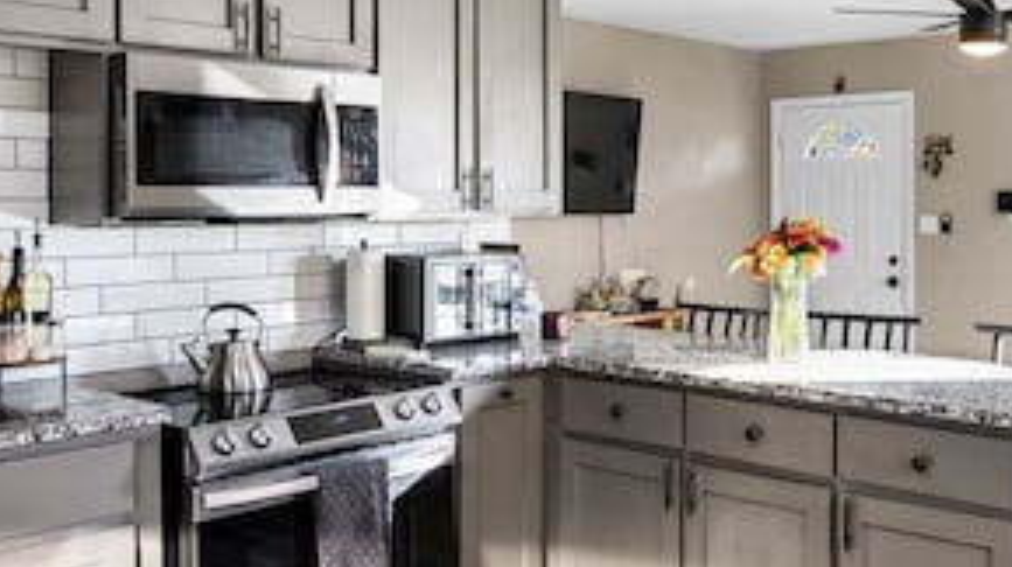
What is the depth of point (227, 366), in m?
3.13
